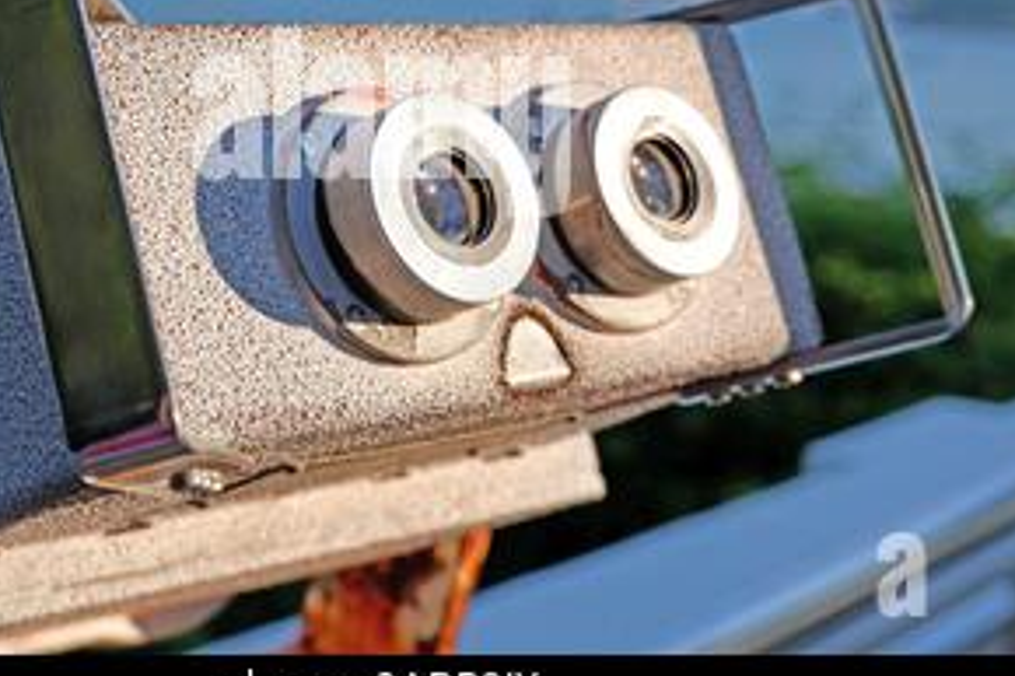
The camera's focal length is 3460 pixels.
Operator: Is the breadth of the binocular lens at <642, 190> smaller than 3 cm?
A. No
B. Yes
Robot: A
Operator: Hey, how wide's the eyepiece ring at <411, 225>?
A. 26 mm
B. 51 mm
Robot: B
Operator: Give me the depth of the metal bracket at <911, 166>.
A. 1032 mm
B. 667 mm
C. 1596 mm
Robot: A
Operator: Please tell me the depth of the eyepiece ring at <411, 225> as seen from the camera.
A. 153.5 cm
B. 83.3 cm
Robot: B
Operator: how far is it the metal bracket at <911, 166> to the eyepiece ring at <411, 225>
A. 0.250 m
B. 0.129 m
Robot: A
